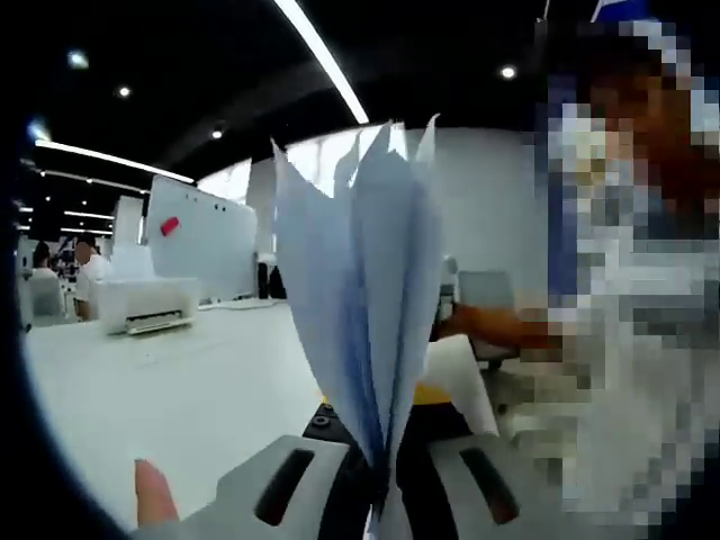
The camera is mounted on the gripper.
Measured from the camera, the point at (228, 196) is 320.5 centimeters away.
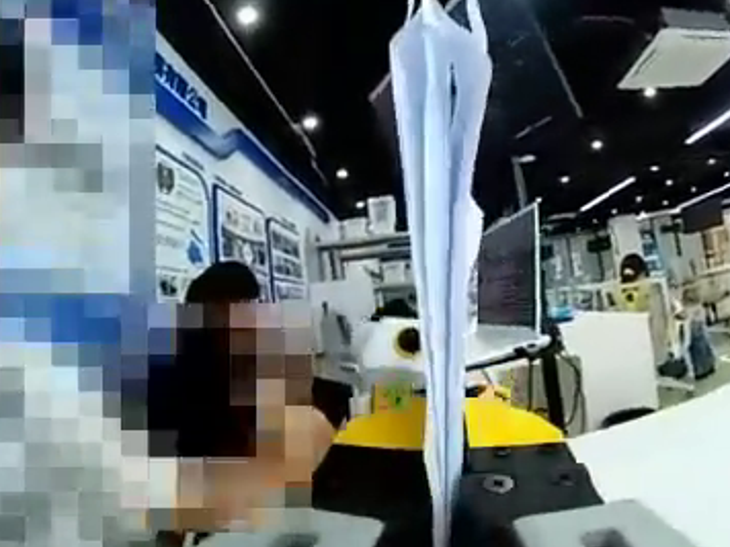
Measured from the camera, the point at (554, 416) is 85.8 centimeters away.
